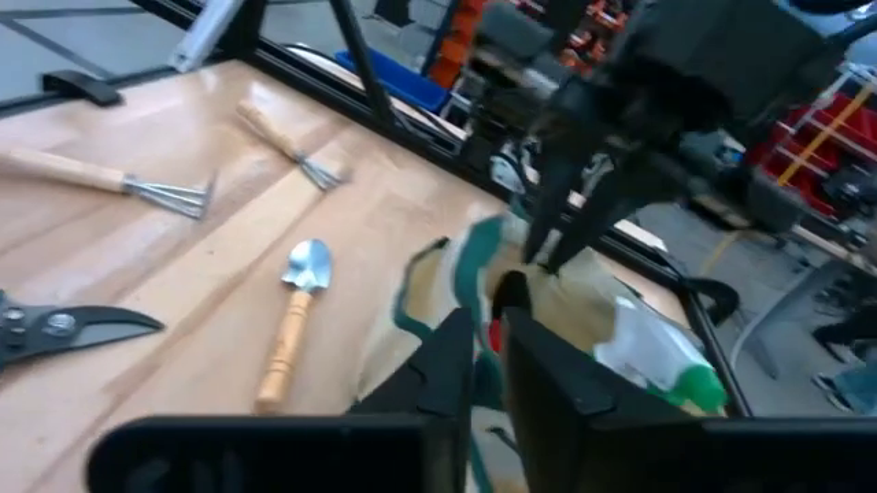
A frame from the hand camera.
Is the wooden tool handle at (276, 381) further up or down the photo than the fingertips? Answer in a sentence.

In the photo, the wooden tool handle at (276, 381) appears further down.

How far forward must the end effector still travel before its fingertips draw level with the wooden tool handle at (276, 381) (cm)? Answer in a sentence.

Looking down the gripper's axis, the fingertips are behind the wooden tool handle at (276, 381) by 12.6 centimeters.

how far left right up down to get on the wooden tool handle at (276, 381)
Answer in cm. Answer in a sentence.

To point right at the wooden tool handle at (276, 381), I need to shift 11.1 centimeters left and 11.3 centimeters down.

